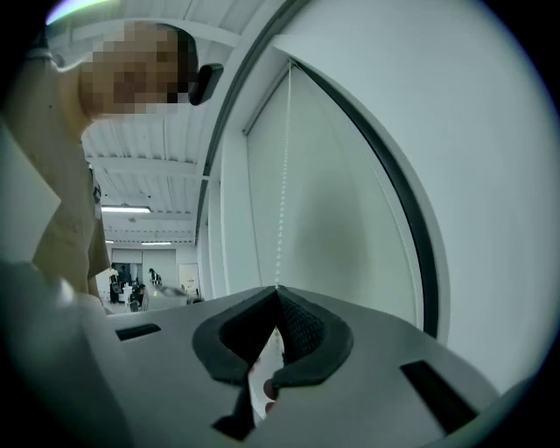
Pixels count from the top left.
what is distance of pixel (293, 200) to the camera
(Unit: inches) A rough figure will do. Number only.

25

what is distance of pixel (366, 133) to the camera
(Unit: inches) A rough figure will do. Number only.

13

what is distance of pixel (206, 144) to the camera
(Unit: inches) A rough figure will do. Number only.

52

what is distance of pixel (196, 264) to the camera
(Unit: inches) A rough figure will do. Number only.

211

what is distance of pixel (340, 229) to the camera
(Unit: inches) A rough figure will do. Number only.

17

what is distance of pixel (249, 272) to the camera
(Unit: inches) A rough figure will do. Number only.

29

